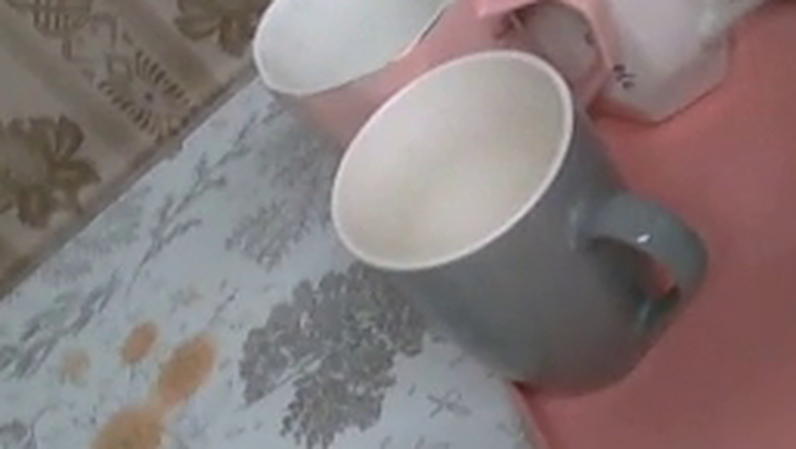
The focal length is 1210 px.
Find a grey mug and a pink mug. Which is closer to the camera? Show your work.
Grey mug: pixel (478, 190), depth ≈ 38.8 cm
Pink mug: pixel (394, 1), depth ≈ 43.4 cm
Compare the depths: 38.8 < 43.4
Closer to the camera: grey mug
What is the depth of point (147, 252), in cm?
57.8
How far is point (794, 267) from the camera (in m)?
0.40
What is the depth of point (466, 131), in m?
0.38
